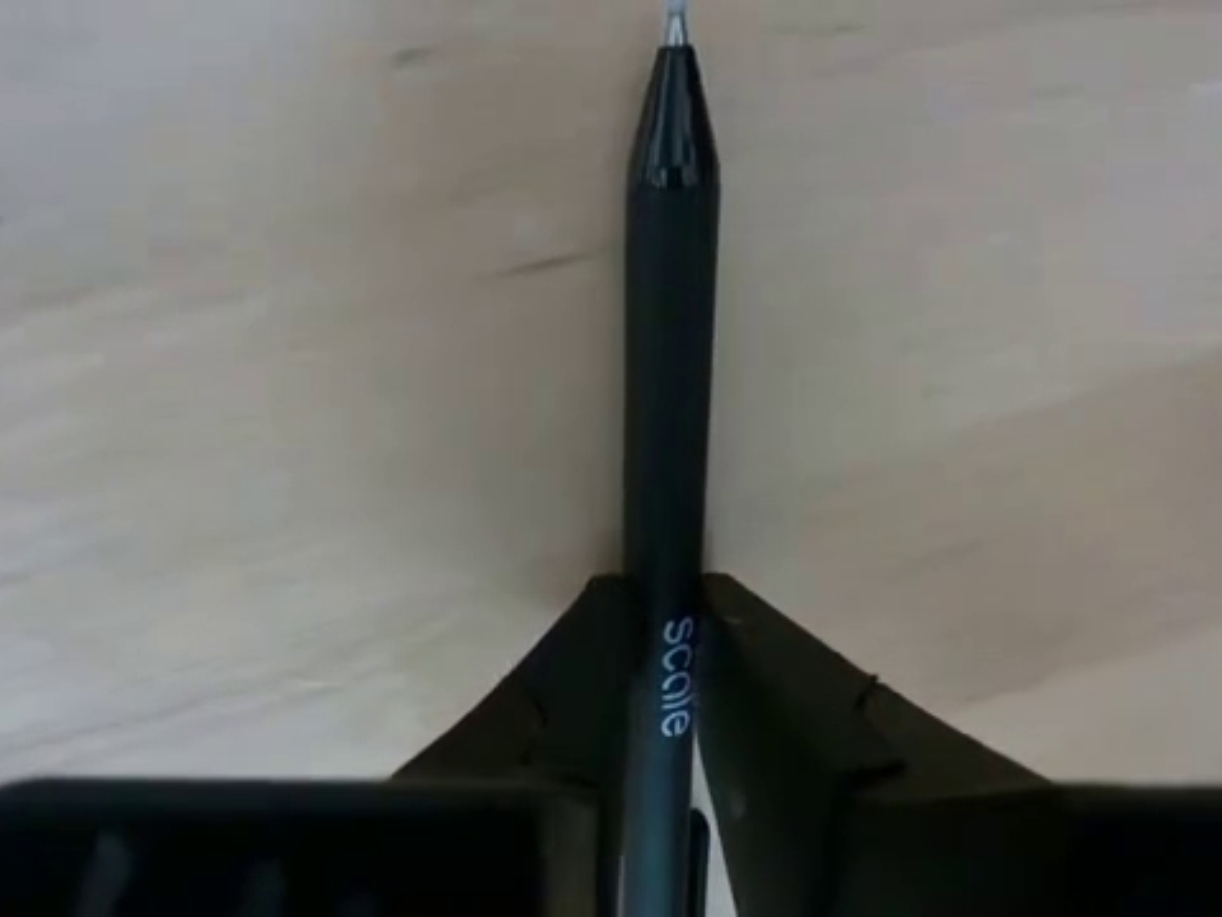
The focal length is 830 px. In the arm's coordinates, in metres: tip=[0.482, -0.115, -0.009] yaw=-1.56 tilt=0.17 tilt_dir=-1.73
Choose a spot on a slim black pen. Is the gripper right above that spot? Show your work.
Slim black pen: at (675, 419)
Where the gripper would land: (638, 611)
Error right in the image ≈ 0.001 m
Error up in the image ≈ 0.029 m
Image right, in the arm's axes = (cos(yaw), sin(yaw)) = (cos(-1.56), sin(-1.56)) = (0.011, -1.000)
Image up, in the arm's axes = (-sin(yaw), cos(yaw)) = (1.000, 0.011)
Move = error right · image right + error up · image up = 0.001 · (0.011, -1.000) + 0.029 · (1.000, 0.011) = (0.029, -0.001) m
New position = tip + move = (0.482, -0.115) + (0.029, -0.001) = (0.511, -0.116) m
Distance to move = √(0.029² + (-0.001)²) = 0.029 m
Lined up (within 0.02 m)? 0.029 ≥ 0.02, so no
